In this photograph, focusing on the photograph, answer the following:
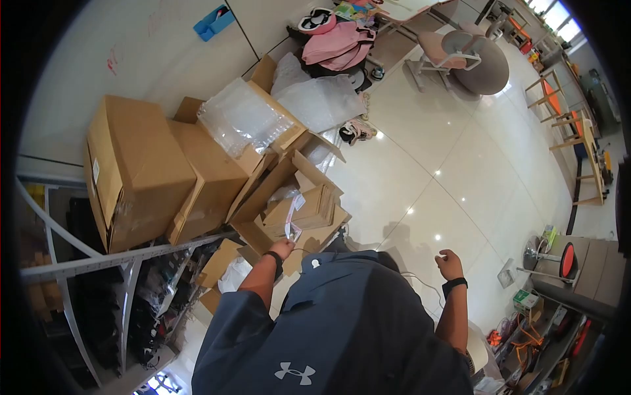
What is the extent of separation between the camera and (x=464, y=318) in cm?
36.1

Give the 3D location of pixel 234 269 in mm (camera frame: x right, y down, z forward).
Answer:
(-623, 447, 1287)

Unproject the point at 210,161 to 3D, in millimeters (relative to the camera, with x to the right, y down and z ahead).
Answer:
(-453, -180, 713)

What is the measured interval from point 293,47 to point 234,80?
480 millimetres

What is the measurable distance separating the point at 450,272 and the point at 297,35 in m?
1.425

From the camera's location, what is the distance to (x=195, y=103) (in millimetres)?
765

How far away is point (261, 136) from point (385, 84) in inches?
42.64

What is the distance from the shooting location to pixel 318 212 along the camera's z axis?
39.42 inches

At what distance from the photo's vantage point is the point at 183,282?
1203 mm

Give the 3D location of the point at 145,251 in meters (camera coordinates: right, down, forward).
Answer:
(-0.838, 0.216, 0.663)

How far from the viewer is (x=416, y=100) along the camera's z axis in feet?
4.270

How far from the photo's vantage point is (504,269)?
114.4 centimetres

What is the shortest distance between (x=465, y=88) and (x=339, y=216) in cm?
161.1

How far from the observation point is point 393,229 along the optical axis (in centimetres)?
133.6

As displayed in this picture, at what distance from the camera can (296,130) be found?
945 millimetres

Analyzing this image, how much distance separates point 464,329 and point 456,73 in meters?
1.897

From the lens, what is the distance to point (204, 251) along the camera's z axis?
44.36 inches

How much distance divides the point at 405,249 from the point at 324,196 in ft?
2.438
